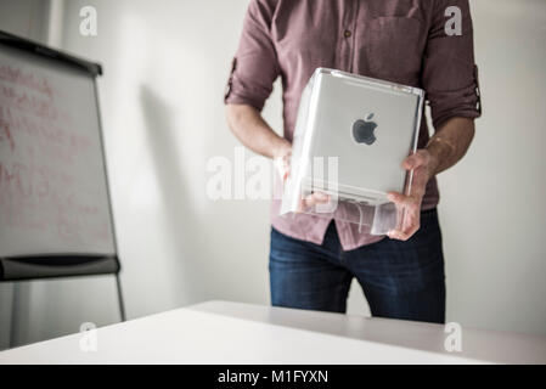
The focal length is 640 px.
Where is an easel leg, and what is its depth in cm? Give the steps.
Pixel: (15, 315)
Opposite edges: (11, 348), (16, 282)
Size in the image = √((16 − 11)² + (348 − 282)²) = 66 px
Actual size ≈ 24.1 cm
Depth = focal length × actual size / size in the image = 640 × 24.1 / 66 = 233.7 cm
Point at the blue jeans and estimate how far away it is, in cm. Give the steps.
Pixel: (372, 269)
Opposite edges: (269, 270), (444, 276)
Size in the image = √((444 − 269)² + (276 − 270)²) = 175 px
Actual size ≈ 36.7 cm
Depth = focal length × actual size / size in the image = 640 × 36.7 / 175 = 134.2 cm
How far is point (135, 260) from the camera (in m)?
2.32
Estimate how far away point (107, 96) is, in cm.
241.4
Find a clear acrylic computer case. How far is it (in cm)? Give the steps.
Pixel: (337, 167)
Opposite edges: (341, 220), (360, 75)
Size in the image = √((360 − 341)² + (220 − 75)²) = 146 px
Actual size ≈ 24.5 cm
Depth = focal length × actual size / size in the image = 640 × 24.5 / 146 = 107.4 cm
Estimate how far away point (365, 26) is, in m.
1.34
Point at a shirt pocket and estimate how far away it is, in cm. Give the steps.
Pixel: (394, 48)
Opposite edges: (389, 16), (399, 80)
Size in the image = √((399 − 389)² + (80 − 16)²) = 65 px
Actual size ≈ 13.6 cm
Depth = focal length × actual size / size in the image = 640 × 13.6 / 65 = 133.9 cm
